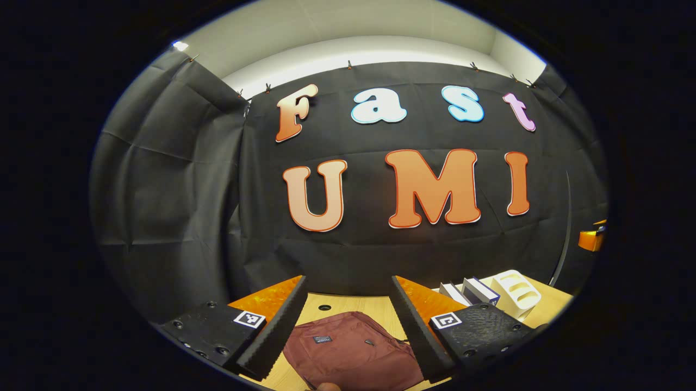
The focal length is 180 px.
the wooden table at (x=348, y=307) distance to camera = 626 millimetres
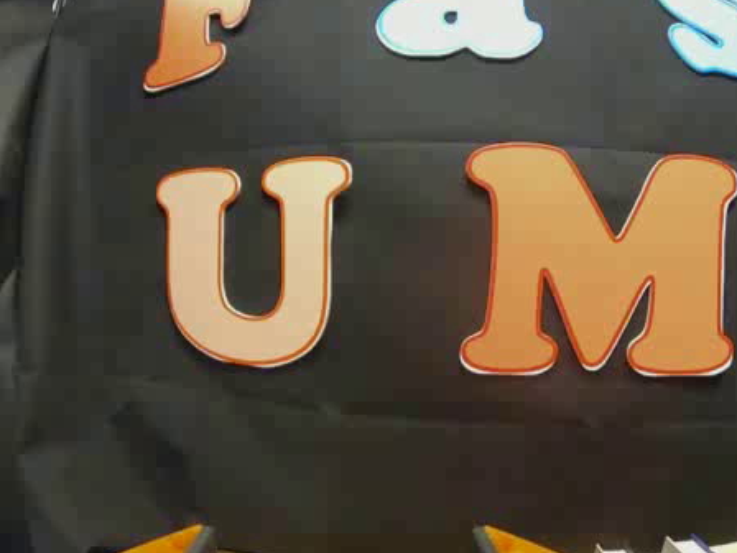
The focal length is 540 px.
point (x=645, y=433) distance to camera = 609 millimetres
